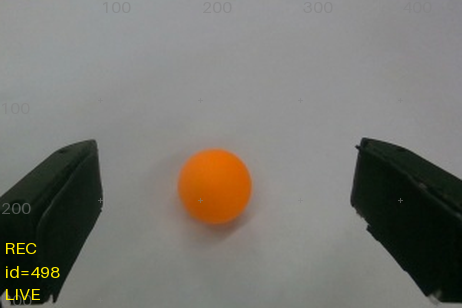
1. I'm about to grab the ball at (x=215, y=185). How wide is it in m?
0.039 m
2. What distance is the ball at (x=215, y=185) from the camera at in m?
0.156 m
